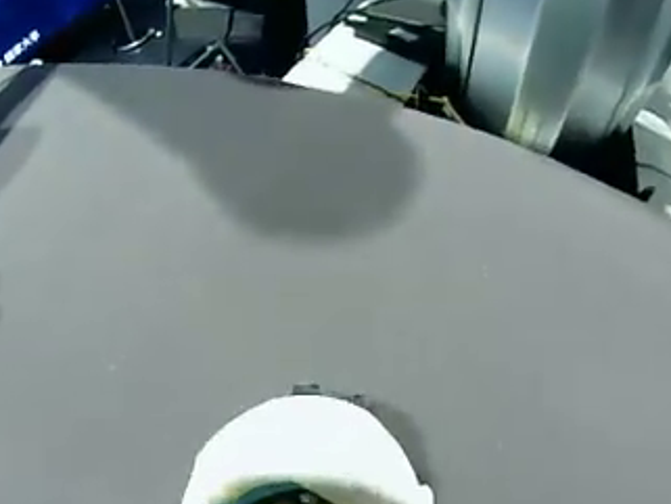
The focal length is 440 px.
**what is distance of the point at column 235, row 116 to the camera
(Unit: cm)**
32.3 centimeters.

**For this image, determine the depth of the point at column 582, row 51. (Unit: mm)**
448 millimeters.

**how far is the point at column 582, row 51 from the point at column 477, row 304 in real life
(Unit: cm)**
42.8 centimeters.

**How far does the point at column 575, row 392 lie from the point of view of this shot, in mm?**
197 millimeters.

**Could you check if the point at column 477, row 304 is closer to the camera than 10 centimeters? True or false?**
False.

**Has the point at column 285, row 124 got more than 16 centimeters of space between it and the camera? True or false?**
True.

